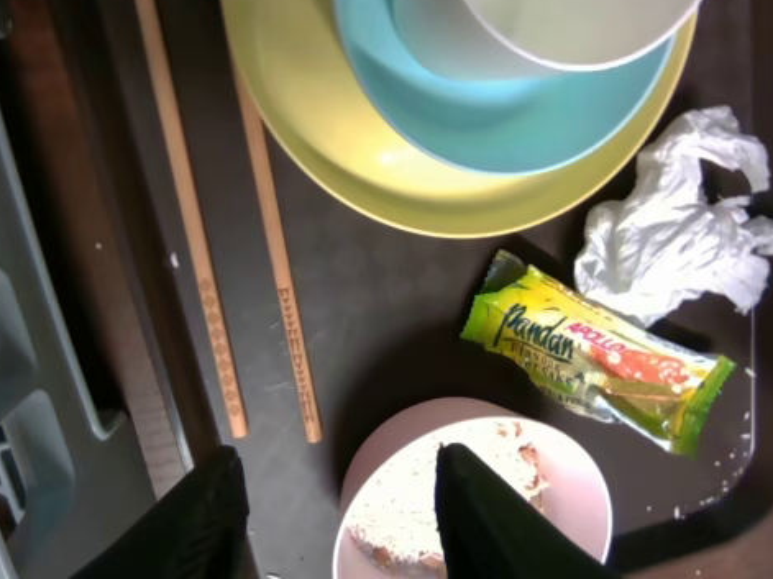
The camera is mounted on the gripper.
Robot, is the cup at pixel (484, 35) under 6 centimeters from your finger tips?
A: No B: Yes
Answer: A
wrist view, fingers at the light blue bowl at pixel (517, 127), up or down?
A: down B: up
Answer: B
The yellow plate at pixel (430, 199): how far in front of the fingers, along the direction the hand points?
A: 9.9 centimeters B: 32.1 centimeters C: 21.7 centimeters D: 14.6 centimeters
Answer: D
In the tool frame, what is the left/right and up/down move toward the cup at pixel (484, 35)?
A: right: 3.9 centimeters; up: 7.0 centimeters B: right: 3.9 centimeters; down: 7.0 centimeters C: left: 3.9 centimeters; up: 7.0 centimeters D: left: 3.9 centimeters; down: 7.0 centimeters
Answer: A
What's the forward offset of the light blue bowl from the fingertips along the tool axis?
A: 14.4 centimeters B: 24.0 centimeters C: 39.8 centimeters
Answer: A
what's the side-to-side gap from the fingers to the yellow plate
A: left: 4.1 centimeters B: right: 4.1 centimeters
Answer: B
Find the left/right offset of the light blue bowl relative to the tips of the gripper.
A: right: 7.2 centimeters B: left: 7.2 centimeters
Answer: A
